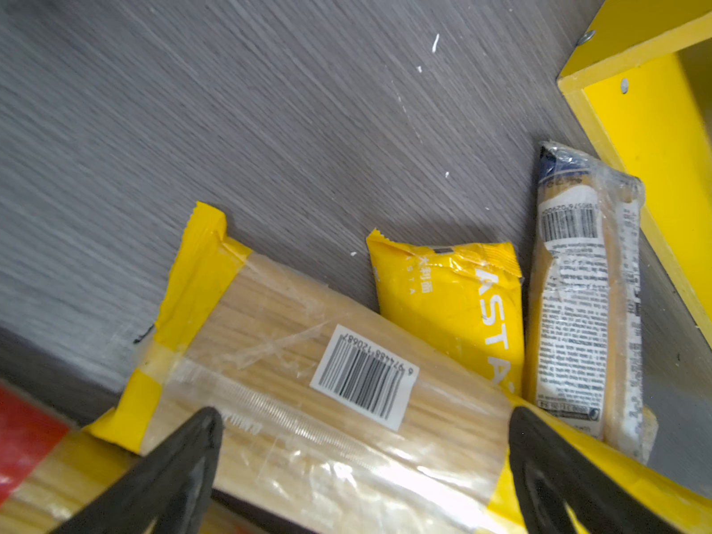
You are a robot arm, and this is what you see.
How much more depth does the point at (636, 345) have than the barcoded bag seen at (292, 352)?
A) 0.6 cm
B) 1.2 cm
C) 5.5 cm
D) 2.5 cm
C) 5.5 cm
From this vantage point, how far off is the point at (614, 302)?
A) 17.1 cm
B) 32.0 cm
A) 17.1 cm
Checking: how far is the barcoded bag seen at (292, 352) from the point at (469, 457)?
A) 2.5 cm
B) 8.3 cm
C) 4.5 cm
B) 8.3 cm
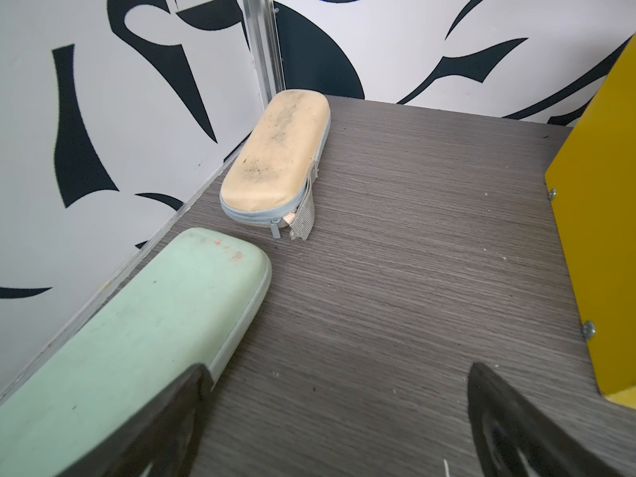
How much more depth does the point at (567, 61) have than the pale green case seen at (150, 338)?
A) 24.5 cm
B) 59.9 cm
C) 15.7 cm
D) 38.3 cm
C) 15.7 cm
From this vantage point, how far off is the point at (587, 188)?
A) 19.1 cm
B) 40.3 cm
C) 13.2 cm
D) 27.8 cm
A) 19.1 cm
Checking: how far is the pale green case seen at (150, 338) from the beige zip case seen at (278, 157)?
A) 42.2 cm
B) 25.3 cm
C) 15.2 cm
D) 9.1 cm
C) 15.2 cm
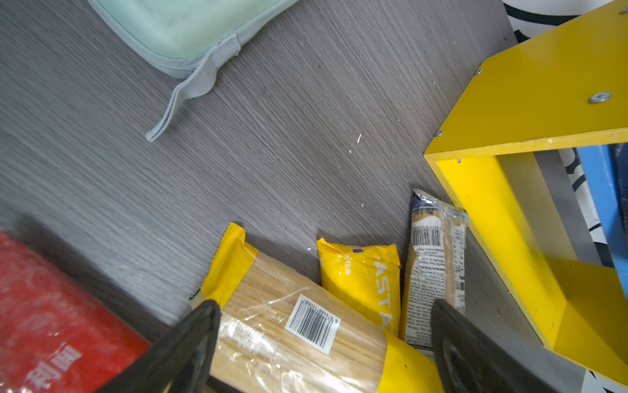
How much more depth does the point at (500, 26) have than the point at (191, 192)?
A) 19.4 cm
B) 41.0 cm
A) 19.4 cm
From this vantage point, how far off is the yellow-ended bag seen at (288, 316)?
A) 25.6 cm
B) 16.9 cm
B) 16.9 cm
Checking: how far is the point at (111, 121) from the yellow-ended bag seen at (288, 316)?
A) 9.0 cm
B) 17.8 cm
B) 17.8 cm
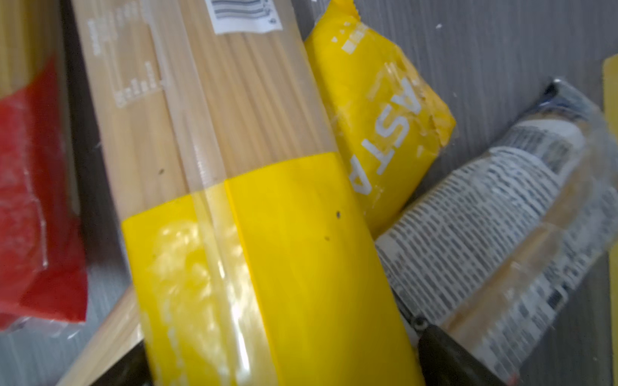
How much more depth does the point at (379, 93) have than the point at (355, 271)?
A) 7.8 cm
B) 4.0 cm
B) 4.0 cm
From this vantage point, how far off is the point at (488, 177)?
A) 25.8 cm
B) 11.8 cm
B) 11.8 cm
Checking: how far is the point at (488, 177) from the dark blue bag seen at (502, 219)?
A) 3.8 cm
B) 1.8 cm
B) 1.8 cm
